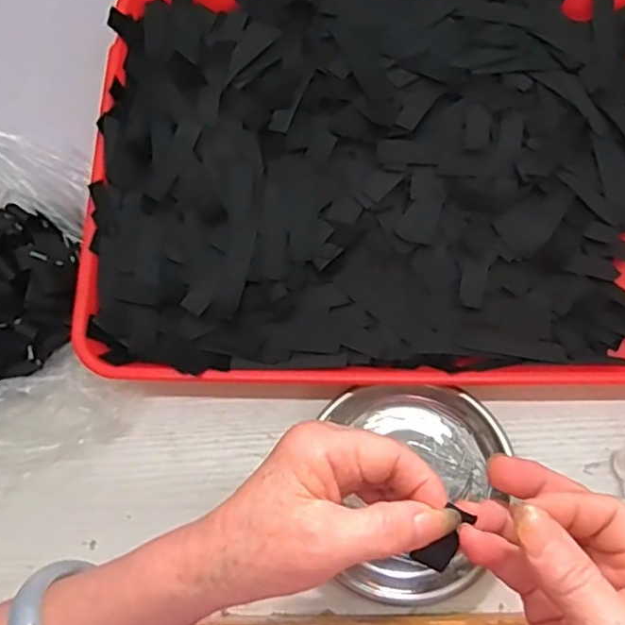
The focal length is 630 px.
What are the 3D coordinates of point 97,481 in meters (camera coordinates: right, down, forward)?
(-0.135, 0.108, 0.414)

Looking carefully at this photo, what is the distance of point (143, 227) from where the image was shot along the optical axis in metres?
0.431

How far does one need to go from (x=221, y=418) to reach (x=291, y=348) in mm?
69

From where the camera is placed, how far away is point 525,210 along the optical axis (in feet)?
1.306

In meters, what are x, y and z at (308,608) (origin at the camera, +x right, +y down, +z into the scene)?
(-0.001, 0.177, 0.375)

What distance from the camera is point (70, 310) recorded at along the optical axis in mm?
416

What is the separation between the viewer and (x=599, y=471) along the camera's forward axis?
378mm

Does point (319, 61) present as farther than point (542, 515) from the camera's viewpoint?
Yes

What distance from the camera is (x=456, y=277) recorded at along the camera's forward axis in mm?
399

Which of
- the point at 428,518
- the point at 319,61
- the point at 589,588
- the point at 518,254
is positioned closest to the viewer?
the point at 589,588

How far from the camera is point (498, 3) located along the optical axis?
1.462 ft

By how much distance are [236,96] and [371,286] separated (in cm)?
16.9

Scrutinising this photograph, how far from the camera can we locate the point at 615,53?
0.439 metres

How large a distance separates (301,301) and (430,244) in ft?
0.298

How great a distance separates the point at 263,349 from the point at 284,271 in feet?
0.177

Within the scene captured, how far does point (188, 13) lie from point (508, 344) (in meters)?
0.334

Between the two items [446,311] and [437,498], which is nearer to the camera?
[437,498]

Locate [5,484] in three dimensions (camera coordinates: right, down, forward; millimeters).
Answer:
(-191, 109, 416)

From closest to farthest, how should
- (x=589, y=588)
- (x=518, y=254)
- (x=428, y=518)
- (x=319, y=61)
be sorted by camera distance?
1. (x=589, y=588)
2. (x=428, y=518)
3. (x=518, y=254)
4. (x=319, y=61)

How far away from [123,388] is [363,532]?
0.718ft

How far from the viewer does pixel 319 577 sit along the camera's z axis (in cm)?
24.7

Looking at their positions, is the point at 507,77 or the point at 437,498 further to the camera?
the point at 507,77

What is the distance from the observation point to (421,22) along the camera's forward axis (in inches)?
17.36
